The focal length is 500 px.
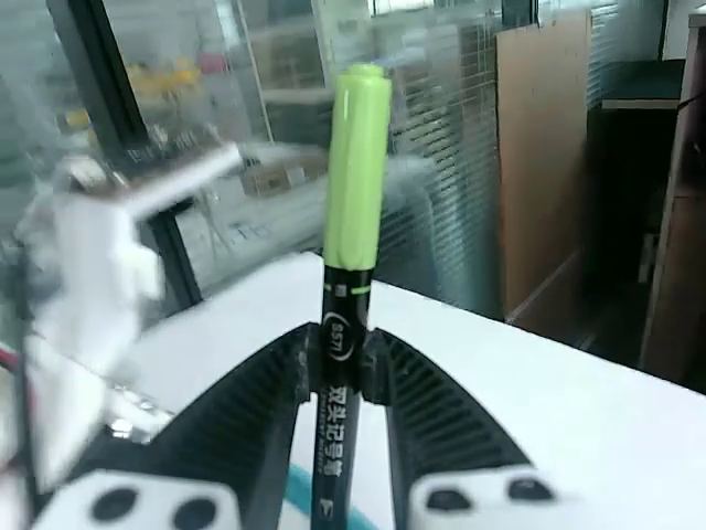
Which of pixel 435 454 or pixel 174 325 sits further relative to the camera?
pixel 174 325

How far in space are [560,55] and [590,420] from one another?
1.059 metres

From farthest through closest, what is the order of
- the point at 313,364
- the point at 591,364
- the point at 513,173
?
the point at 513,173 > the point at 591,364 > the point at 313,364

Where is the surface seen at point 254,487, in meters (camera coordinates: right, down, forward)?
(-0.018, 0.036, 0.080)

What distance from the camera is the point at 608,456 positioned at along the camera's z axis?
391 millimetres

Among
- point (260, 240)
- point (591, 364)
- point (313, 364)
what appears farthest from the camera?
point (260, 240)

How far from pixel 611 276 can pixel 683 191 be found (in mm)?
732

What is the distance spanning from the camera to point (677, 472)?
1.222 ft

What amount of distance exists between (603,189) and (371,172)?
1.622m

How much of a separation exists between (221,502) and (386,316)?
0.528 metres

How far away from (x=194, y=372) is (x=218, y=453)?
0.495 meters

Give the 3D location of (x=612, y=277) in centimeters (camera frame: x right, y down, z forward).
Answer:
(84.4, 4.2, 169.8)

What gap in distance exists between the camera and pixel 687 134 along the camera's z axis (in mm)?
981

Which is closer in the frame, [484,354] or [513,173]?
[484,354]

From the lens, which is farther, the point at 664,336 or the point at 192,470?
the point at 664,336

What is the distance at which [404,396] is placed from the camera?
10.4 cm

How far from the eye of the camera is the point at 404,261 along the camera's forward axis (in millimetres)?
1047

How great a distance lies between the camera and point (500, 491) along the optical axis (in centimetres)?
7.7

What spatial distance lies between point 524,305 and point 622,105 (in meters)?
0.640

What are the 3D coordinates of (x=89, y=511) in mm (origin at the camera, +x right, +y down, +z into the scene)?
(-39, 35, 70)

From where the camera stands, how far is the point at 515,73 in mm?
1093

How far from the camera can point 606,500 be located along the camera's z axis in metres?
0.358

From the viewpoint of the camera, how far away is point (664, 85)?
56.61 inches
